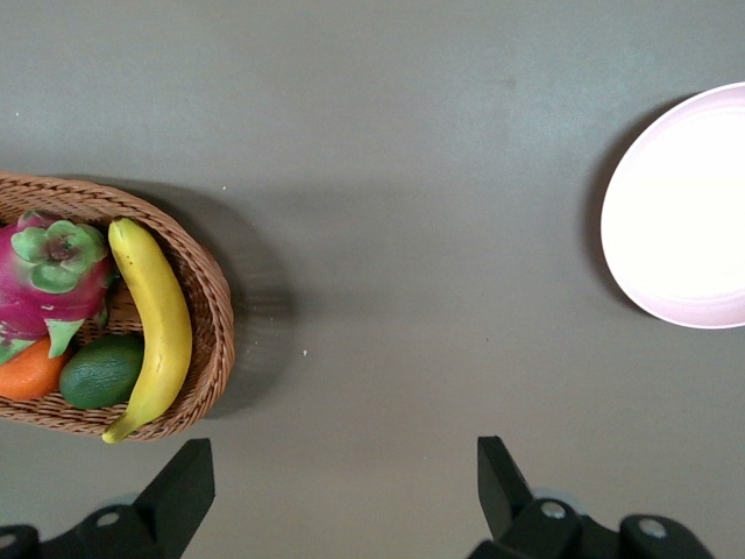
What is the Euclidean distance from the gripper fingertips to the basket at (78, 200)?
13.6 inches.
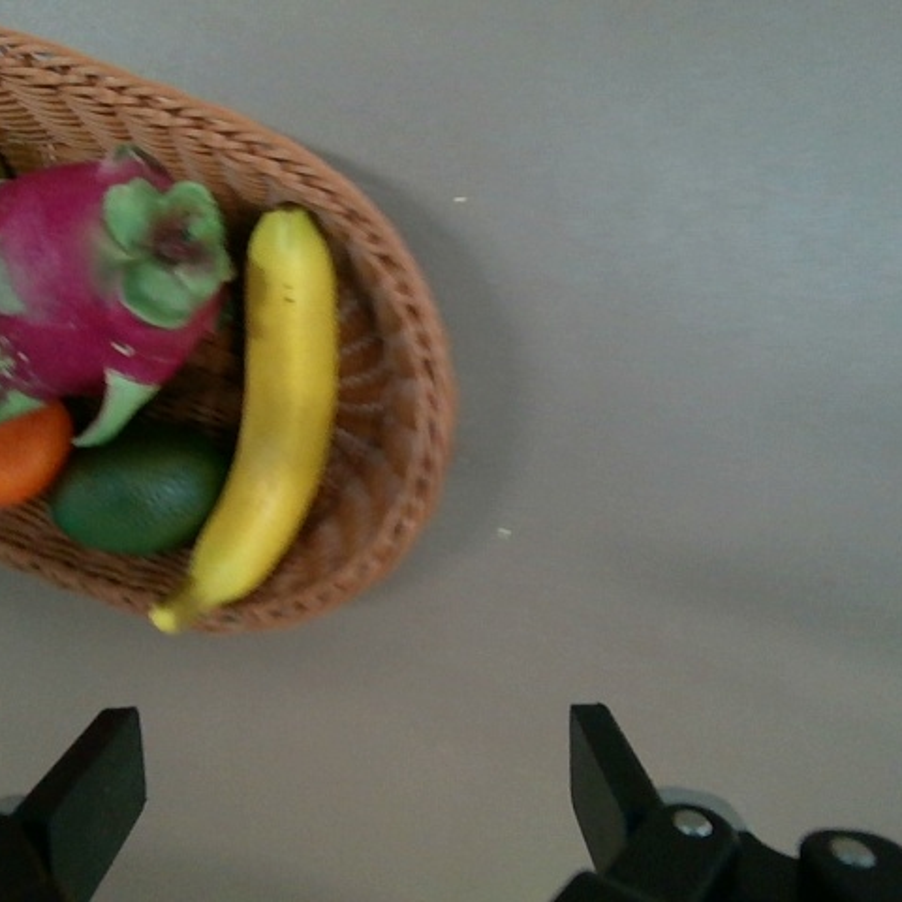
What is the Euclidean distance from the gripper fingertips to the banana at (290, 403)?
7.7 inches.
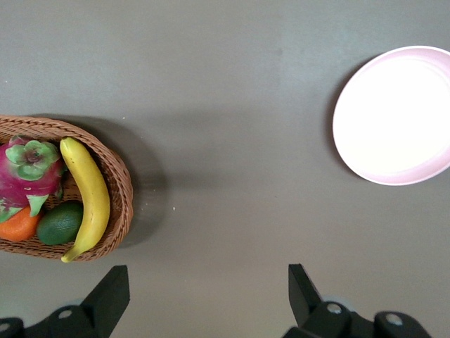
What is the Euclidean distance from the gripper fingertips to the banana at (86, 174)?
13.3 inches.
